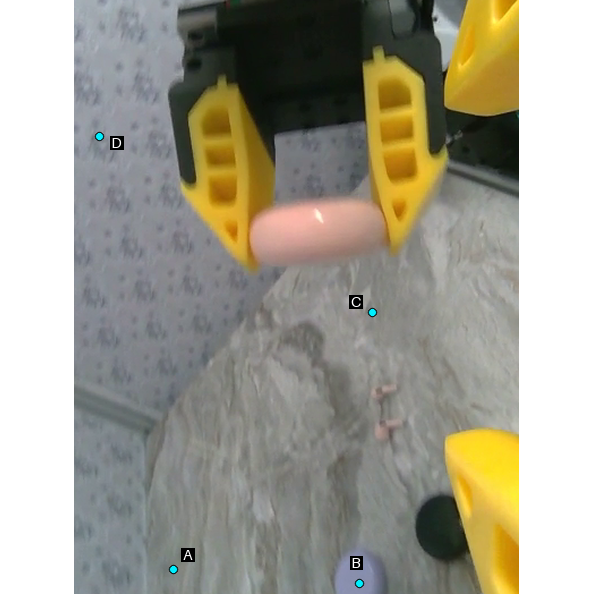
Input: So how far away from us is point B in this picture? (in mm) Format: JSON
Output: {"estimate_mm": 388}
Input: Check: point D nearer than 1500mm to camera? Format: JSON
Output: {"estimate": true}
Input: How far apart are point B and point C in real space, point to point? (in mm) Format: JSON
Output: {"estimate_mm": 302}
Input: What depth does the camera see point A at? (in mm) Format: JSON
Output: {"estimate_mm": 615}
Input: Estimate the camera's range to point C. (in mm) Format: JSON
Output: {"estimate_mm": 583}
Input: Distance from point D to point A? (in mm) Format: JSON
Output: {"estimate_mm": 644}
